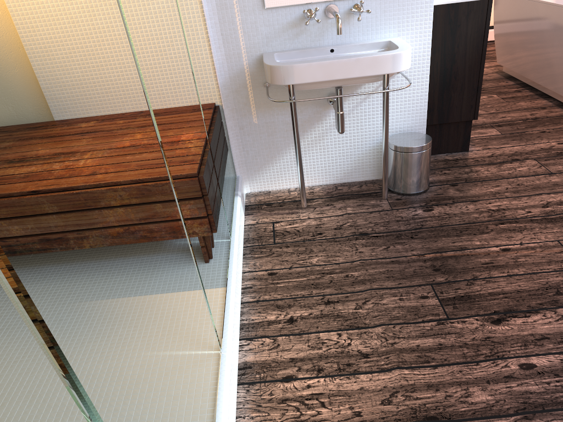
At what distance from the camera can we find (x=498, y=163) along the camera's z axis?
2.78 m

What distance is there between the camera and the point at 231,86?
244cm

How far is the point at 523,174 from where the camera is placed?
2.64 meters

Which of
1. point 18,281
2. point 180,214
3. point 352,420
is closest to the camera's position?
point 18,281

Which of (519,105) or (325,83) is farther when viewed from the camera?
(519,105)

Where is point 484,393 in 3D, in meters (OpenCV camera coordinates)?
(0.61, 0.49, 1.47)

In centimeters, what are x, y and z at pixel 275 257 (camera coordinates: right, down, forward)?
(-3, 12, 219)

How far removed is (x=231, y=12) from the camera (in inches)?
88.8

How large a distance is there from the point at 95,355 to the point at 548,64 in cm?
383

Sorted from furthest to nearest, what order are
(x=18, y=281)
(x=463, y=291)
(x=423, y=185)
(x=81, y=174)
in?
1. (x=423, y=185)
2. (x=463, y=291)
3. (x=81, y=174)
4. (x=18, y=281)

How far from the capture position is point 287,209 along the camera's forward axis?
8.41 feet

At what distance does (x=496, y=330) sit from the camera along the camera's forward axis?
65.9 inches

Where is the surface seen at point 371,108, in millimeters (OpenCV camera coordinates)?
(470, -634, 2530)

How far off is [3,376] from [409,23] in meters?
2.34

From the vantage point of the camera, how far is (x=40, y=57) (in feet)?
1.92

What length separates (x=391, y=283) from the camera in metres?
1.95

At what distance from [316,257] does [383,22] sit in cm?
116

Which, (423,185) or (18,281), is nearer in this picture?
(18,281)

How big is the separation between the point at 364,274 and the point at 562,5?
2.57 m

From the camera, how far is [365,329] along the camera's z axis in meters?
1.74

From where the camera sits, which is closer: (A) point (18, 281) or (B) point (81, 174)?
(A) point (18, 281)

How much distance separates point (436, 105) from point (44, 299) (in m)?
2.66

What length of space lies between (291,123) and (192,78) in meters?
0.96
